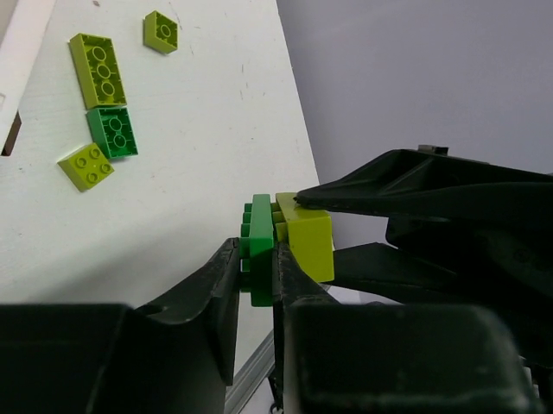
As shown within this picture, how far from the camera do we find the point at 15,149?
27.4 centimetres

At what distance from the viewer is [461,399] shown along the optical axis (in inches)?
1.12

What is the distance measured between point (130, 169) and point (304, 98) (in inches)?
18.98

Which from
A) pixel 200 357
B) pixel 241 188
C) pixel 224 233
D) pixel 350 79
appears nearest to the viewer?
pixel 200 357

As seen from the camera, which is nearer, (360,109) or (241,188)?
(241,188)

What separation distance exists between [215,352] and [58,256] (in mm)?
265

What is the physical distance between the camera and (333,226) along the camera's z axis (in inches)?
32.32

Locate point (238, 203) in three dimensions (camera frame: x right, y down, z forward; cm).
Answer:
(-4.7, -0.9, 50.1)

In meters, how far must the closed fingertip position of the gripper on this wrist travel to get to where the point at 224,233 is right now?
0.33

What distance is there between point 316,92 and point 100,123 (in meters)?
0.51

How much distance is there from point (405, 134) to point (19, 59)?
0.64m

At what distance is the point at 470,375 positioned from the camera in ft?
0.10

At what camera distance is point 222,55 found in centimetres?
49.3

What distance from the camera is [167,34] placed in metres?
0.39

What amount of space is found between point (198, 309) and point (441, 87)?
66.5 cm

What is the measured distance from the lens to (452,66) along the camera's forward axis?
585 millimetres

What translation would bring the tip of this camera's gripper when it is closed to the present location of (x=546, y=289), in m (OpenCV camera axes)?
(0.129, 0.019, 0.000)

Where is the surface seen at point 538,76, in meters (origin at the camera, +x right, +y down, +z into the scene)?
(0.428, -0.214, 0.535)

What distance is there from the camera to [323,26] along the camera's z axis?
2.178ft

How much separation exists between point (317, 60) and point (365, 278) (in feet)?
2.07

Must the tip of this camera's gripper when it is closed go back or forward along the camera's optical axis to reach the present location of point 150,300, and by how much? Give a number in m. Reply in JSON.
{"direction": "back", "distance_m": 0.068}

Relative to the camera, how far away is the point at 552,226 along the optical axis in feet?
0.44

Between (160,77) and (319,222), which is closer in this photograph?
(319,222)

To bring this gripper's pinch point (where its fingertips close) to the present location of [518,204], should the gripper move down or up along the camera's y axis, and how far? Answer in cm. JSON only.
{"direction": "up", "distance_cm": 1.9}

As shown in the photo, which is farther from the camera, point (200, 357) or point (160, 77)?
point (160, 77)

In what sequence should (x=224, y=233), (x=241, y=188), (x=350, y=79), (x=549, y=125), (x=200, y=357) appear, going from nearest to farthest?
1. (x=200, y=357)
2. (x=224, y=233)
3. (x=241, y=188)
4. (x=549, y=125)
5. (x=350, y=79)

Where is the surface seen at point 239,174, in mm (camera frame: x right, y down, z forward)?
(-45, -53, 509)
